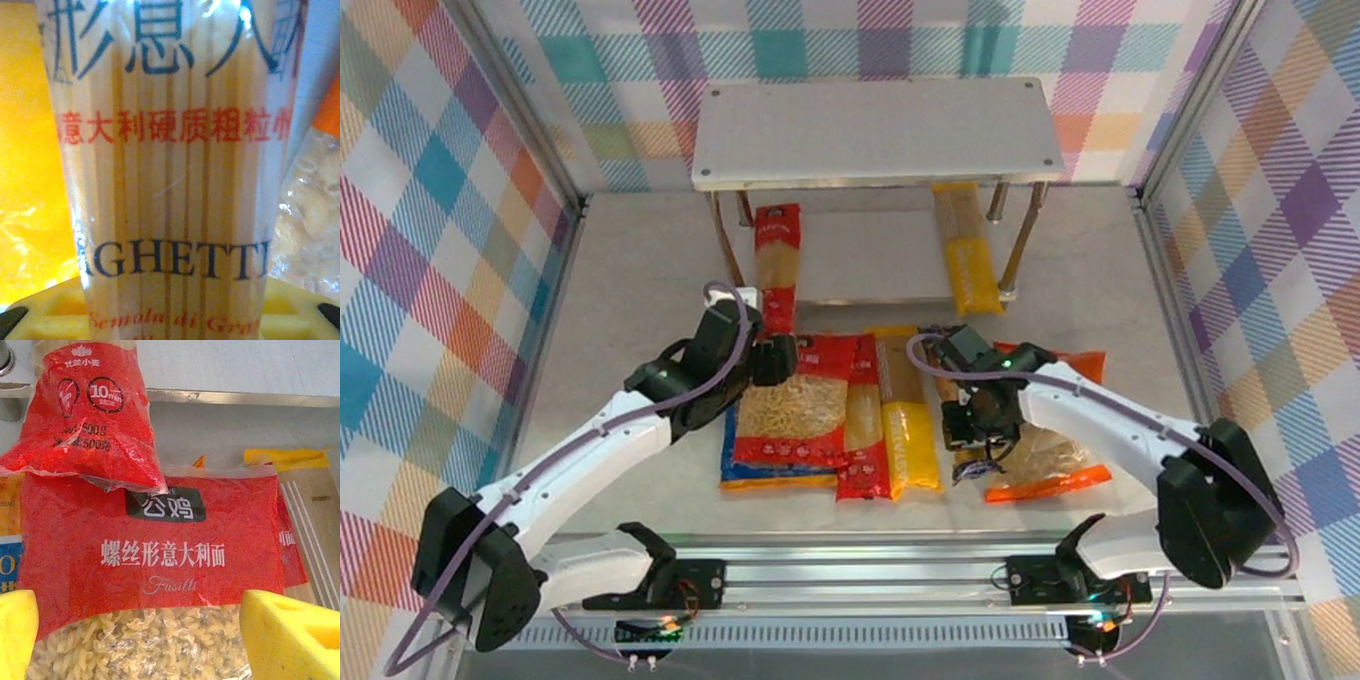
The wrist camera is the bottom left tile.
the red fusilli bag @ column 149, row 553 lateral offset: right by 0.006 meters
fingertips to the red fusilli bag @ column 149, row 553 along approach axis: 0.066 meters
